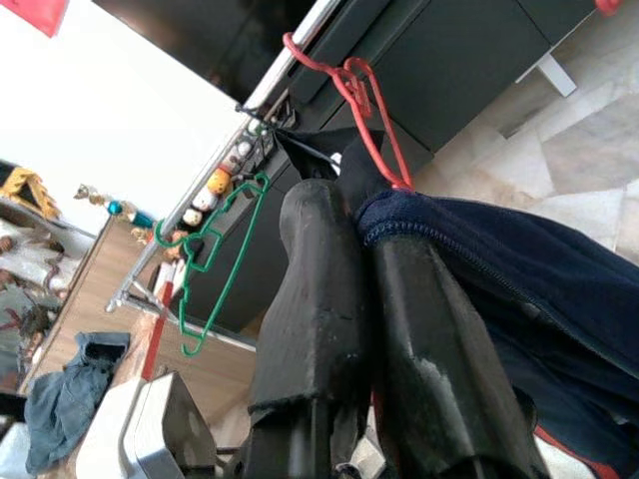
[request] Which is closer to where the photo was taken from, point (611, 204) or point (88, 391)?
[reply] point (611, 204)
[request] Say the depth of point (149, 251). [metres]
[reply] 0.772
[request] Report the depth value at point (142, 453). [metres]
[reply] 0.141
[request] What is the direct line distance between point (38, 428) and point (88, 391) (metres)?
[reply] 0.201
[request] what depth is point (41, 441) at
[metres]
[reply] 1.092
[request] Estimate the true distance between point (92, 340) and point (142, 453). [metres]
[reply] 1.046
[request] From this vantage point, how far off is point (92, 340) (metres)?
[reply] 1.028
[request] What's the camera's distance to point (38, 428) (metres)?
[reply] 1.082
